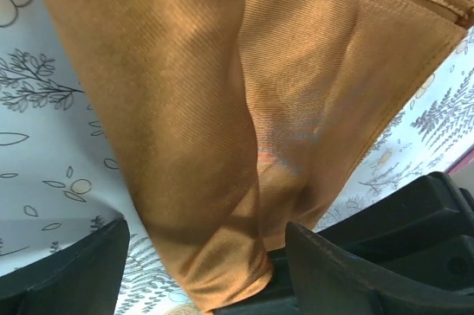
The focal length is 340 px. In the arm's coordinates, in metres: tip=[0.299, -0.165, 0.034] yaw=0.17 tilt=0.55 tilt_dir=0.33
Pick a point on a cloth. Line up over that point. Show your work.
Cloth: at (334, 52)
Going straight down, the gripper lands at: (205, 228)
Offset right in the image ≈ 0.071 m
Offset up in the image ≈ 0.058 m
Image right, in the arm's axes = (cos(yaw), sin(yaw)) = (cos(0.17), sin(0.17)) = (0.986, 0.169)
Image up, in the arm's axes = (-sin(yaw), cos(yaw)) = (-0.169, 0.986)
Move = offset right × image right + offset up × image up = 0.071 × (0.986, 0.169) + 0.058 × (-0.169, 0.986) = (0.060, 0.069) m
Target = tip + move = (0.299, -0.165) + (0.060, 0.069) = (0.359, -0.096) m
Length of the move = √(0.060² + 0.069²) = 0.091 m
Lined up already (within 0.02 m)? 0.091 ≥ 0.02, so no
